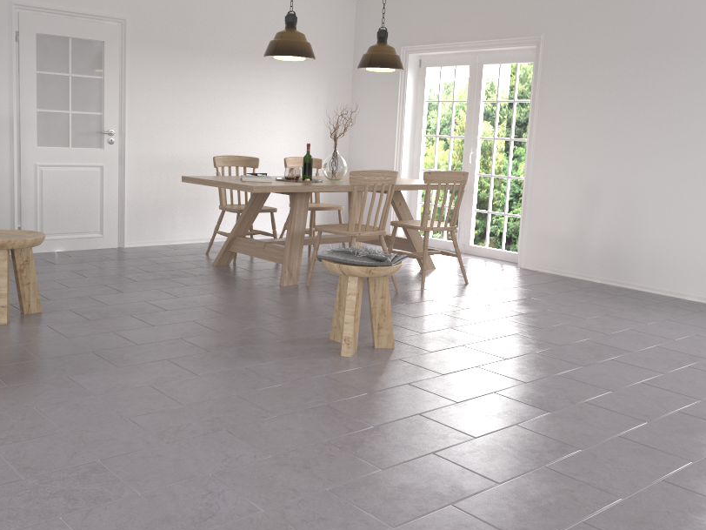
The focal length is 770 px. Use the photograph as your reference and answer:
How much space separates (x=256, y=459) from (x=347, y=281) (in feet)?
5.32

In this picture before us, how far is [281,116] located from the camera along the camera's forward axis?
810cm

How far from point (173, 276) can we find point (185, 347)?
6.49ft

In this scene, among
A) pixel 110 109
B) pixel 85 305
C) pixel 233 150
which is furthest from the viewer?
pixel 233 150

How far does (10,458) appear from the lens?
258 cm

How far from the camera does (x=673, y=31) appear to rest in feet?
19.6

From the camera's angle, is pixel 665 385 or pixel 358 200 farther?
pixel 358 200

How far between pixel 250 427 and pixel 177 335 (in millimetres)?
1388

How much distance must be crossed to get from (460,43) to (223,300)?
388cm

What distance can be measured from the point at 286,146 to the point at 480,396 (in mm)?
5215

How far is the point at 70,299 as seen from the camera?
16.1 ft

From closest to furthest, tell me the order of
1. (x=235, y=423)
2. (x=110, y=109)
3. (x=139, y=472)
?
(x=139, y=472)
(x=235, y=423)
(x=110, y=109)

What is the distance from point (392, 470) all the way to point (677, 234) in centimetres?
426

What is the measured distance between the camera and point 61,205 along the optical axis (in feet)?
21.9

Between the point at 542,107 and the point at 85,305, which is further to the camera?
the point at 542,107

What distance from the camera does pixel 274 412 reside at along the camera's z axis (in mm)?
3156

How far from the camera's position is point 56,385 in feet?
10.9

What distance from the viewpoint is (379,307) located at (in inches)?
164

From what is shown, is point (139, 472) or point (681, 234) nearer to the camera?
point (139, 472)

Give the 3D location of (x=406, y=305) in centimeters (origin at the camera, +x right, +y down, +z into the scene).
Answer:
(37, 27, 532)

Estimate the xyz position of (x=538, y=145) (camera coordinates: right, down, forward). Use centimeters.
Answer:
(166, -107, 694)

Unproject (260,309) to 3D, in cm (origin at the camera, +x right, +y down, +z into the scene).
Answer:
(-60, 28, 494)

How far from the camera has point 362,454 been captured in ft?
9.15
